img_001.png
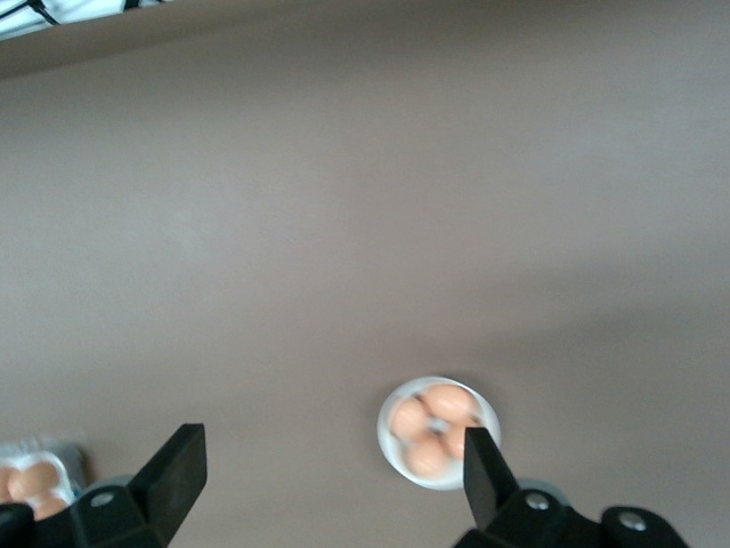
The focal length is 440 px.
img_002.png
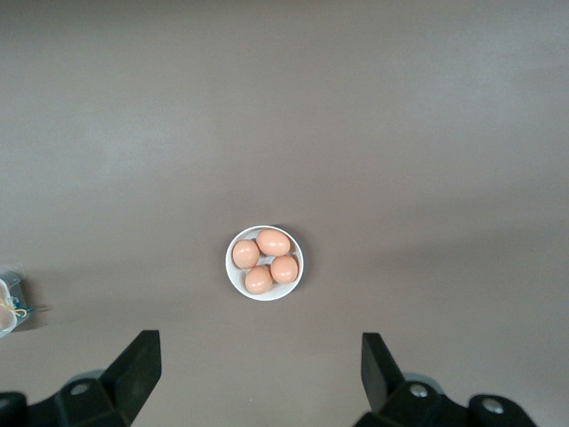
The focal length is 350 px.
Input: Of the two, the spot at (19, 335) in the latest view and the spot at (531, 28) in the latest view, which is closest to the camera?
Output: spot at (531, 28) in the latest view
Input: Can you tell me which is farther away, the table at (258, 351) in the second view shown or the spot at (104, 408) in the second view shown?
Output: table at (258, 351) in the second view shown
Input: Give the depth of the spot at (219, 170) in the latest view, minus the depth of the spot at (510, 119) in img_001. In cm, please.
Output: 7.3
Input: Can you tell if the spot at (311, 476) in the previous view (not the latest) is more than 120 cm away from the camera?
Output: Nope
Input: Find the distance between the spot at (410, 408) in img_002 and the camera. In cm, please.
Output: 9.6
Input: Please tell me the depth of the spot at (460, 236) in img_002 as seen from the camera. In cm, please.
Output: 55.4
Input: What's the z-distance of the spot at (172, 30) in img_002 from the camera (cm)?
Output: 51.9
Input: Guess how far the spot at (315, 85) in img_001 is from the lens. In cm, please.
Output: 48.6
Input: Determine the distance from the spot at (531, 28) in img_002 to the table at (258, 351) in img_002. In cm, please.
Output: 66.3
